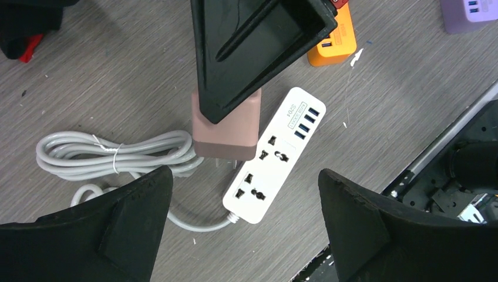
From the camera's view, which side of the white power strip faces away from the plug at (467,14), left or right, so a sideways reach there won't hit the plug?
left
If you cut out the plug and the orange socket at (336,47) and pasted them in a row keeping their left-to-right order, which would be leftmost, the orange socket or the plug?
the orange socket
